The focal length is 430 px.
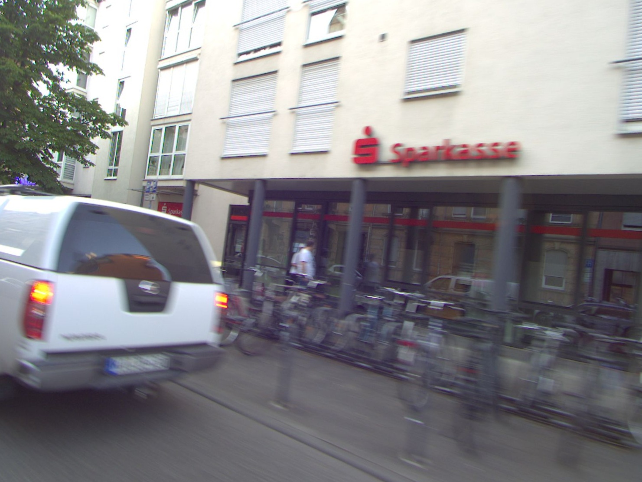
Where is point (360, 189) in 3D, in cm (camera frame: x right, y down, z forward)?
(89, -113, 993)

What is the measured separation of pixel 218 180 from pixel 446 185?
656cm

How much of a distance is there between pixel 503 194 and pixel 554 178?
819 millimetres

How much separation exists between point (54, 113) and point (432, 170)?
46.7 feet

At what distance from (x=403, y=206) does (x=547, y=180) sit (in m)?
3.67

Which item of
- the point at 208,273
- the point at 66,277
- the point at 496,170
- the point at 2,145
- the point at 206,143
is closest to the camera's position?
the point at 66,277

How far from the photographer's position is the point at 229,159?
490 inches

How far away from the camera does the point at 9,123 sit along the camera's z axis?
14.4 meters

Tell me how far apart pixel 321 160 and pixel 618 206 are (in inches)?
239

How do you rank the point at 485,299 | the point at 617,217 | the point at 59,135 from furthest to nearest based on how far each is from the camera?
1. the point at 59,135
2. the point at 485,299
3. the point at 617,217

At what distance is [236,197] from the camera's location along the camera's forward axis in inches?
673

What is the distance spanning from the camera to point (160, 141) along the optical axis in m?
19.8

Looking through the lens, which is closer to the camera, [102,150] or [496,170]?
[496,170]

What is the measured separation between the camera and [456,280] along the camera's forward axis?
10544 millimetres

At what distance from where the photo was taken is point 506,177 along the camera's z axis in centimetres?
818

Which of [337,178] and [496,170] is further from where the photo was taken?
[337,178]

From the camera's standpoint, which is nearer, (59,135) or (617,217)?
(617,217)

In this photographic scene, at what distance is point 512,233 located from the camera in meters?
8.07

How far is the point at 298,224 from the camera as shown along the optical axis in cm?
1328

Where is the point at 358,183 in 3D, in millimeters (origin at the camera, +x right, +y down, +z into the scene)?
(844, -1262, 9951)

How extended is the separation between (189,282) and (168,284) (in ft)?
0.80

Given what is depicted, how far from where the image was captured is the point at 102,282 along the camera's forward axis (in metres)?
2.96

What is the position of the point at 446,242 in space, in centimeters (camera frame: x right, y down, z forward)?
(304, 5, 1077)
